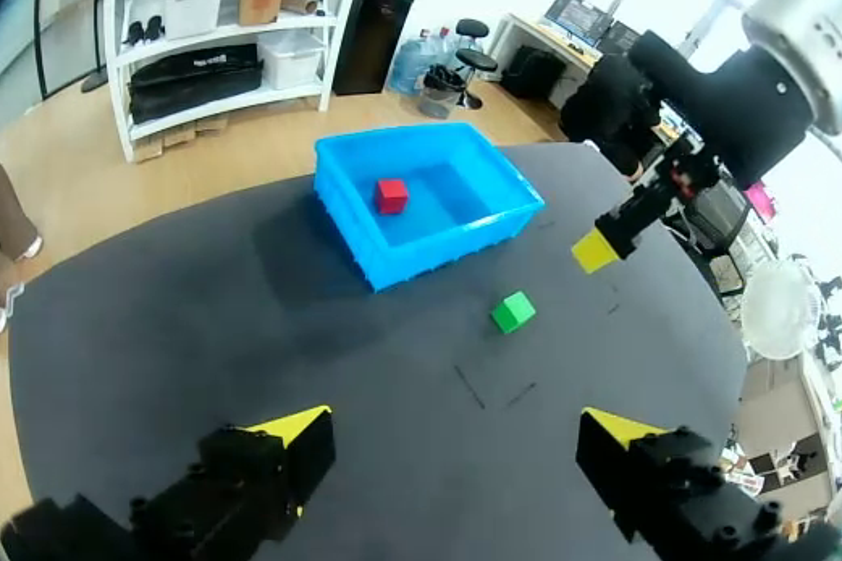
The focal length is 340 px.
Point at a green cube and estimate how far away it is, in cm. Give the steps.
Location: (516, 309)
Edges: (498, 324), (529, 300)
Span in pixels = sqrt((529 - 498)^2 + (324 - 300)^2) = 39 px
Physical span: about 4.1 cm
Distance = focal length * physical span / span in pixels = 340 * 4.1 / 39 = 35.7 cm
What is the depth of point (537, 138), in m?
2.293
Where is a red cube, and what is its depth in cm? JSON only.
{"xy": [391, 193], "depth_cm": 36.3}
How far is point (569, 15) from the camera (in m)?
2.007
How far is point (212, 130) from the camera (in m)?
1.245
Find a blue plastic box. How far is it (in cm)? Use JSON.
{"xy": [469, 199], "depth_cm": 45.5}
